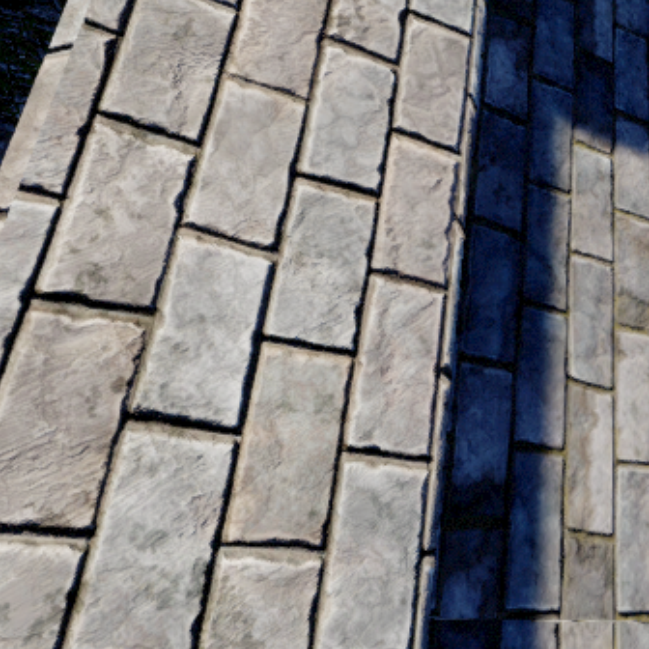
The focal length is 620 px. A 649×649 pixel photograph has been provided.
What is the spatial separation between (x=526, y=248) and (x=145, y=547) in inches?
84.9

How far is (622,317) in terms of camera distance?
2.89 meters

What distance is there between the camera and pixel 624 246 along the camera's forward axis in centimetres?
298

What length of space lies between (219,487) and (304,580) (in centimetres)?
24

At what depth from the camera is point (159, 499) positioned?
1.22m

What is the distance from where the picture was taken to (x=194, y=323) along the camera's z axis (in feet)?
4.22

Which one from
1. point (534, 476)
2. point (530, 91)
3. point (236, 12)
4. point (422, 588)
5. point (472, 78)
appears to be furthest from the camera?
point (530, 91)

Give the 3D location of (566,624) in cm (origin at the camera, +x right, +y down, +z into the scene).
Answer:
(99, 120, 249)

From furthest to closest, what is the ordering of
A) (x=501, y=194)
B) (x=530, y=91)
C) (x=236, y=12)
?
(x=530, y=91) → (x=501, y=194) → (x=236, y=12)

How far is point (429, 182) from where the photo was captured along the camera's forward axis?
150cm

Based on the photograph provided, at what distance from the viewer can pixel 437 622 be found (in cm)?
238

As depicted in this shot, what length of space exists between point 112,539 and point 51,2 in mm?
14531

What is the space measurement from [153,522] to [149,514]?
15 mm

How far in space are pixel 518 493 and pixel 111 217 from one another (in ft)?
6.45

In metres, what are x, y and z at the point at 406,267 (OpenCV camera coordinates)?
(0.20, -0.14, 1.44)

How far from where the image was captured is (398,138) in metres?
1.50

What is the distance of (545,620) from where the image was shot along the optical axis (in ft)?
8.04

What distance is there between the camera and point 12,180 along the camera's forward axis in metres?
1.26

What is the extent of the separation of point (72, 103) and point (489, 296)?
186 cm

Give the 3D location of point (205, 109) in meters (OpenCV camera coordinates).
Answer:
(-0.25, -0.47, 1.37)

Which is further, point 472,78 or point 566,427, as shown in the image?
point 566,427

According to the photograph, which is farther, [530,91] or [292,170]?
[530,91]

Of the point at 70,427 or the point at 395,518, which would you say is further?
the point at 395,518
